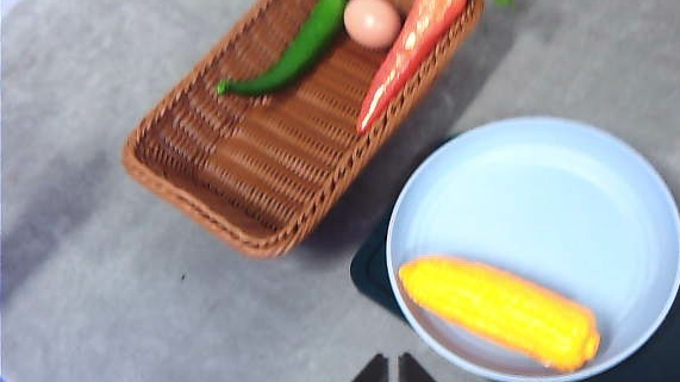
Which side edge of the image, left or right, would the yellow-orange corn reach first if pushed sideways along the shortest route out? right
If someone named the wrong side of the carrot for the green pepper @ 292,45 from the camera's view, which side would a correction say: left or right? left
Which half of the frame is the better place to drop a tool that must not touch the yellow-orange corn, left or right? left
